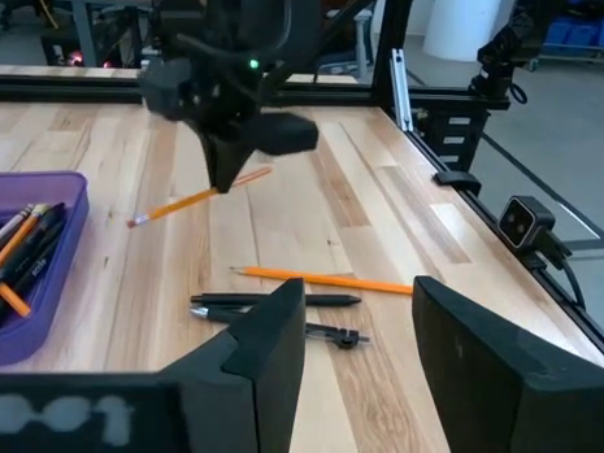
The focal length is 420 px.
Query: Should the gripper go up or down in the onboard camera view so it's aimed squarely at the purple box at pixel [3, 347]?
Result: Down.
Query: Estimate the left/right move needed to align the gripper with the black pen at pixel [52, 217].
Result: Left: 274 mm.
Query: how much to nudge the hand left or right for the purple box at pixel [3, 347]
Result: Left: 224 mm.
Query: can u tell if the orange pencil at pixel [257, 271] is left or right of gripper
Result: Left.
Query: Determine if the end effector, advanced 200 mm along its pointing direction, would still be short of the orange pencil at pixel [257, 271]. Answer yes or no.
Result: Yes.
Query: how far forward must the claw go to be level with the black pen at pixel [52, 217]
Result: 284 mm.
